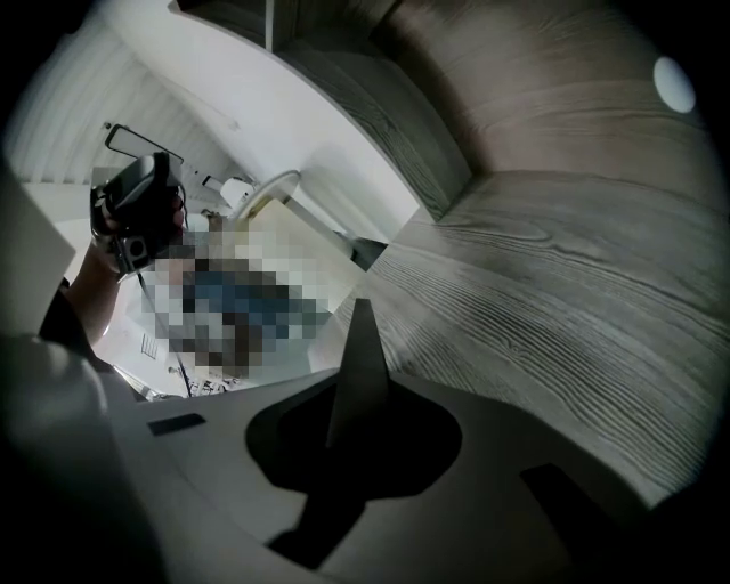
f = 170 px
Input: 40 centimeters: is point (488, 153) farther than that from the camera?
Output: no
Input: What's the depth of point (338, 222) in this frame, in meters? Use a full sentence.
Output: Point (338, 222) lies at roughly 1.593 meters from the camera.
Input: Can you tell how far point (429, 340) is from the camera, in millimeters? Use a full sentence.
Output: The range from the camera to point (429, 340) is 165 millimeters.
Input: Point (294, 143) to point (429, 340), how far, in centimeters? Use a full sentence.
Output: The real-world distance between point (294, 143) and point (429, 340) is approximately 88.7 centimeters.
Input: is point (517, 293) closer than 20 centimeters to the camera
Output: yes
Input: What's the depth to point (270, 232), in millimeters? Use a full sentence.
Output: In this image, the depth of point (270, 232) is roughly 585 millimeters.
